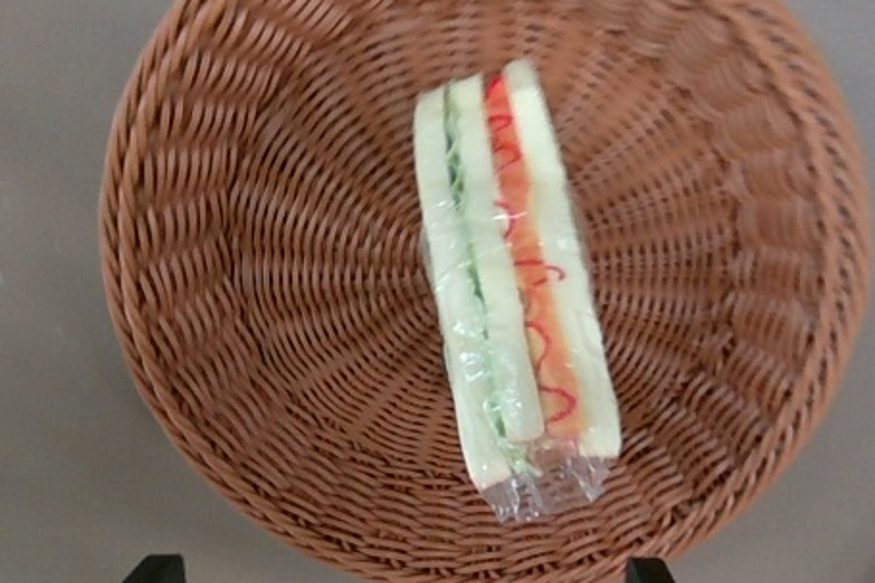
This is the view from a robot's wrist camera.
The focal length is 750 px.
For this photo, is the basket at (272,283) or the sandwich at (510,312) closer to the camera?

sandwich

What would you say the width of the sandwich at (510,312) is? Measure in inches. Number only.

2

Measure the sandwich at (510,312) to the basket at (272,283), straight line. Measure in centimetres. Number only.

14

